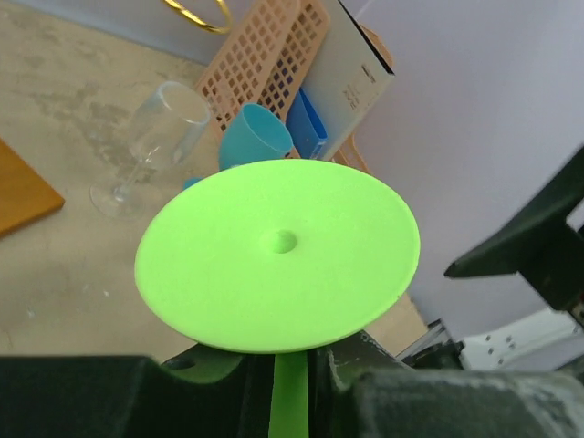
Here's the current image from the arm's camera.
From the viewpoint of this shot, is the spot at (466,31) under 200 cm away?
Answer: Yep
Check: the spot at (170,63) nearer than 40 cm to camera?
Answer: Nope
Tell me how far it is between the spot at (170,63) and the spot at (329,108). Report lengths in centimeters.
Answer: 33.6
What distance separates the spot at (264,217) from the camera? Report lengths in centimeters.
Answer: 11.1
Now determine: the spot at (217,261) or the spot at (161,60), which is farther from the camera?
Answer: spot at (161,60)
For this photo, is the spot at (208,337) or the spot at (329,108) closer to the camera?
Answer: spot at (208,337)
